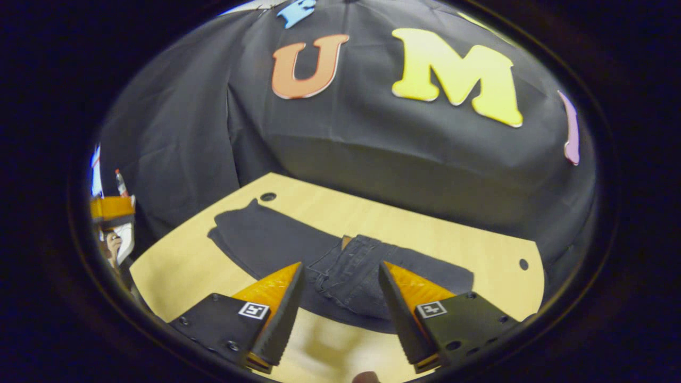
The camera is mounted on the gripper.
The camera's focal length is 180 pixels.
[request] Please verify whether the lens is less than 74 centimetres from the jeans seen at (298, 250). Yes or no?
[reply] Yes
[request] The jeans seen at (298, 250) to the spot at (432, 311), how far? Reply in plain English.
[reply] About 29.1 centimetres apart.
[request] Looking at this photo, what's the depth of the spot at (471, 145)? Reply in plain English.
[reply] I'd estimate 30.8 centimetres.
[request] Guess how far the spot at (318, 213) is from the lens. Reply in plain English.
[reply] Close to 44.9 centimetres.
